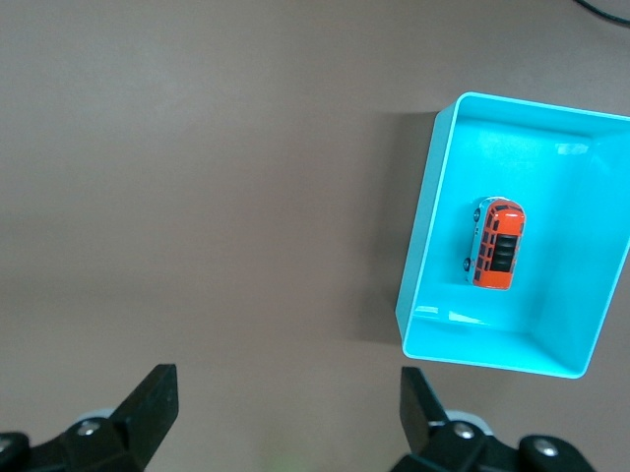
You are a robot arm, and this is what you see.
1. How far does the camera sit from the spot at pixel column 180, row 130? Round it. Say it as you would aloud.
Fifty-one centimetres
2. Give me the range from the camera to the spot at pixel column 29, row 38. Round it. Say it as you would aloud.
Forty-eight centimetres
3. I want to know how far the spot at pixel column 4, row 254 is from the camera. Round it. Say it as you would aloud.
Fifty-five centimetres
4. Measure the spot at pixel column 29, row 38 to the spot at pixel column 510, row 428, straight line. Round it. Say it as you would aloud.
Ninety centimetres
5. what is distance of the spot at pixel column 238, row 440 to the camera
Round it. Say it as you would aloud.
Sixty-two centimetres
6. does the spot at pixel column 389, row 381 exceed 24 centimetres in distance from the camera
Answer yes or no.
Yes
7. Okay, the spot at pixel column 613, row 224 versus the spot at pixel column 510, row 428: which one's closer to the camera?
The spot at pixel column 613, row 224
